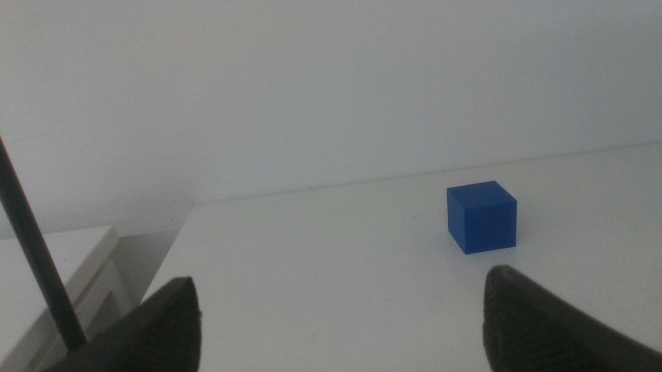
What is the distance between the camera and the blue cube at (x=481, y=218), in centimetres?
Approximately 42.5cm.
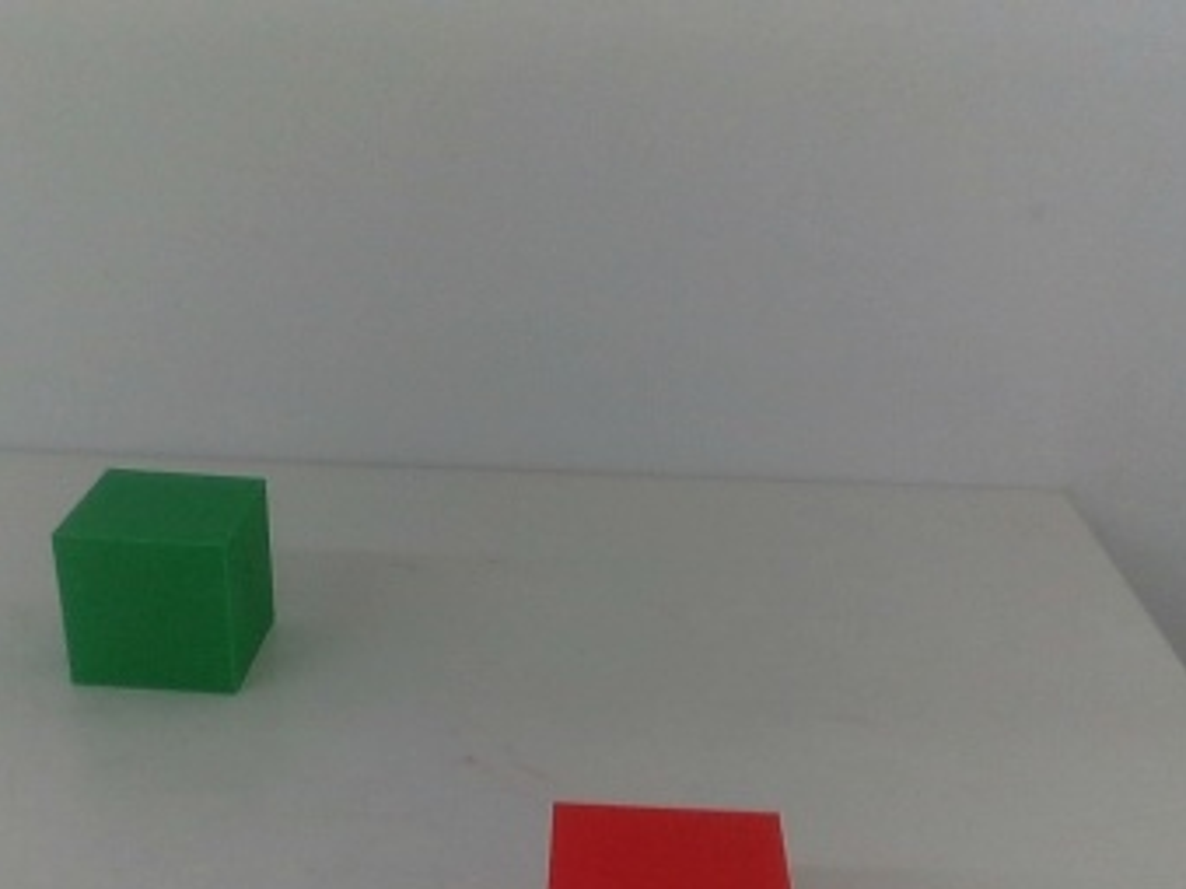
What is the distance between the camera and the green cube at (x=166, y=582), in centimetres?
Approximately 46.8cm.
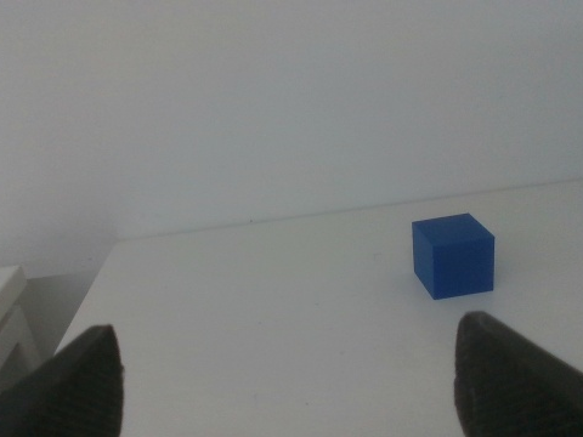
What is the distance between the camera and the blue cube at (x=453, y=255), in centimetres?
Approximately 42.3cm.
